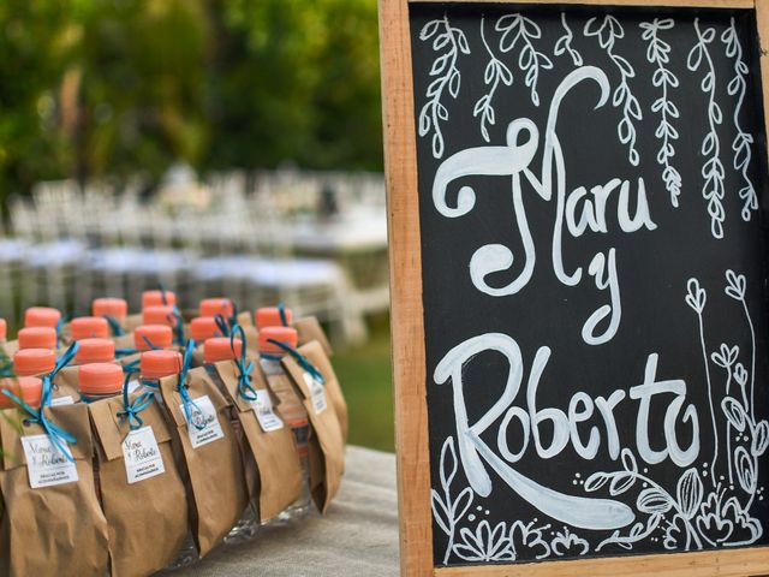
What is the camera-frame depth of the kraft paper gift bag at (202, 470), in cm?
140.5
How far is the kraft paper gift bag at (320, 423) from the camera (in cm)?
150.5
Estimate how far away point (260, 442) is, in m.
1.444
